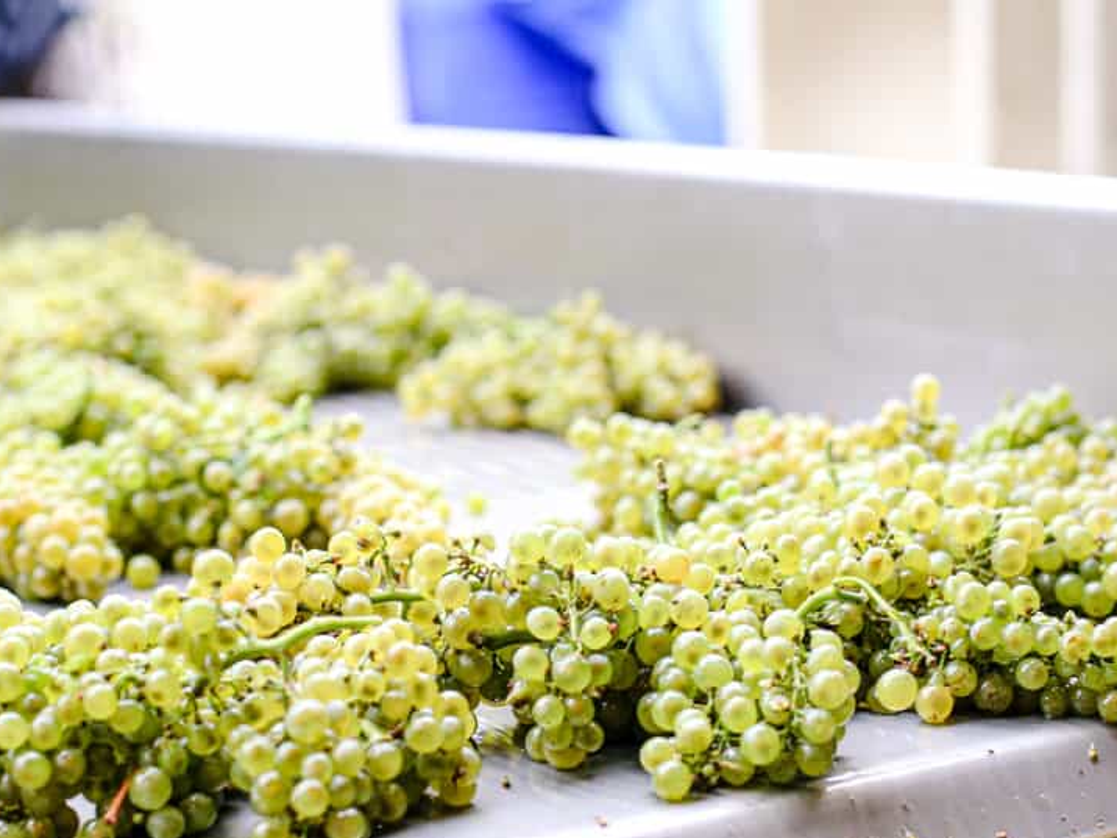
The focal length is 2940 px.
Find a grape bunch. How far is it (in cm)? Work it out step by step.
Location: (559, 373)
Edge pixels: (398, 384), (712, 369)
Size in pixels = √((712 − 398)² + (384 − 369)²) = 314 px
Real size ≈ 15.5 cm
Depth = focal length × real size ÷ size in pixels = 2940 × 15.5 ÷ 314 = 145.1 cm
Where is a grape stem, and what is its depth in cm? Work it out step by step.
Location: (300, 635)
Edge pixels: (223, 659), (382, 617)
Size in pixels = √((382 − 223)² + (659 − 617)²) = 164 px
Real size ≈ 4.8 cm
Depth = focal length × real size ÷ size in pixels = 2940 × 4.8 ÷ 164 = 86.0 cm
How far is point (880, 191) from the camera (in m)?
1.327
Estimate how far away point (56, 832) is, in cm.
85.3
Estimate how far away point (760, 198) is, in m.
1.415
